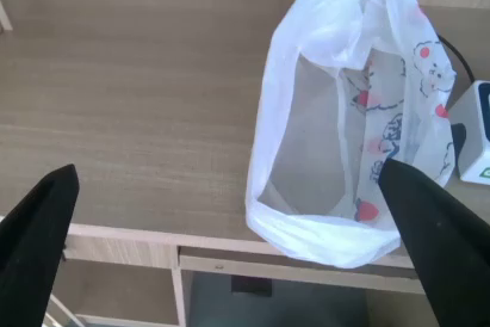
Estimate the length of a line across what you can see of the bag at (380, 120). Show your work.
Physical span ~ 19.6 cm
Edges: (258, 102), (450, 131)
Span in the image = sqrt((450 - 258)**2 + (131 - 102)**2) = 194 px
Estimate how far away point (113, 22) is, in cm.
61.9
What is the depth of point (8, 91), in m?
0.53
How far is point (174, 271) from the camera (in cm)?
60.8
